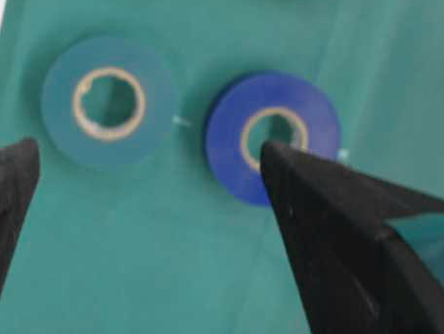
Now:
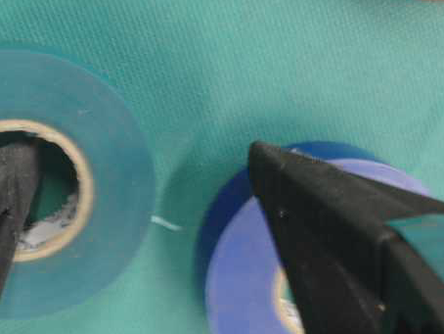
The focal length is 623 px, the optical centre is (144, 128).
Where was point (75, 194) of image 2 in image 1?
[135, 106]
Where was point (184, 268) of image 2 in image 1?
[197, 145]
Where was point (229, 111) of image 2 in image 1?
[210, 59]
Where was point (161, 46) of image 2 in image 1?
[172, 29]
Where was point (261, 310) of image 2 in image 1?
[237, 157]
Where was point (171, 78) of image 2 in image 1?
[178, 45]
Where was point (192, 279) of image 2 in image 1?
[202, 151]
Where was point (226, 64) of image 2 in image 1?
[205, 35]
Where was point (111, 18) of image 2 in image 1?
[145, 18]
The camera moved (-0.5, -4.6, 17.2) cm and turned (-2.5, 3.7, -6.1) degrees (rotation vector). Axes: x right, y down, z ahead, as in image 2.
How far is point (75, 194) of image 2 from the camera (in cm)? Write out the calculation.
Match in image 1: (135, 106)
Lens distortion: small
Corrected for the turn = (135, 106) rotated by (2.5, -3.7, 6.1) degrees = (99, 76)
Shift in y = 76 - 194 = -118 px
Pixels from centre = 76 - 128 = -52 px
Depth = (focal length × move down - pixels from centre × move ahead) / shift = (623 × (-4.6) - (-52) × 17.2) / (-118) = (-2865.8 - (-894.4)) / (-118) = -1971.4 / (-118) = 16.7 cm
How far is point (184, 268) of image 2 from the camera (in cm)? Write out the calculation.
Match in image 1: (197, 145)
Lens distortion: small
Corrected for the turn = (197, 145) rotated by (2.5, -3.7, 6.1) degrees = (156, 121)
Shift in y = 121 - 268 = -147 px
Pixels from centre = 121 - 128 = -7 px
Depth = (focal length × move down - pixels from centre × move ahead) / shift = (623 × (-4.6) - (-7) × 17.2) / (-147) = (-2865.8 - (-120.4)) / (-147) = -2745.4 / (-147) = 18.7 cm
